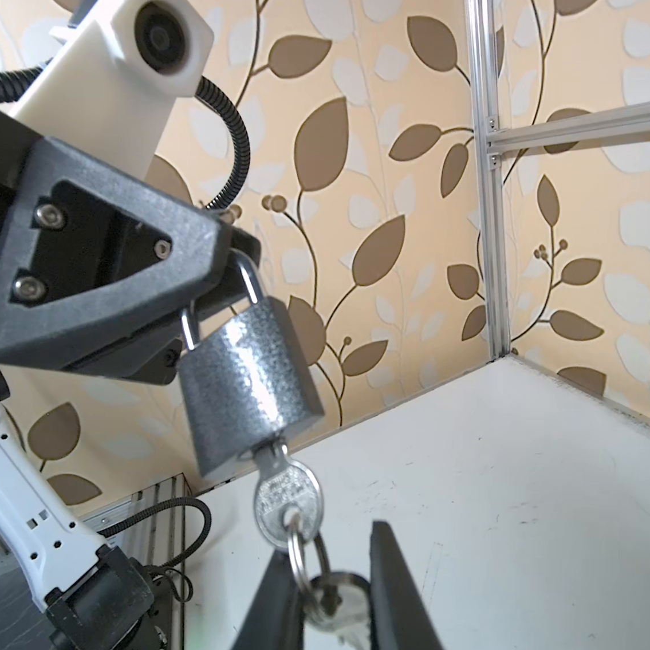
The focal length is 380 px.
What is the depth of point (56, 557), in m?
0.36
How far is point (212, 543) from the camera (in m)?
0.57
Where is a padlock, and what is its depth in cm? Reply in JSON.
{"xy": [249, 390], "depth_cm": 8.1}
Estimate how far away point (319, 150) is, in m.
0.66
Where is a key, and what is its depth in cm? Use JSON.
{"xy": [287, 488], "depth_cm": 8.0}
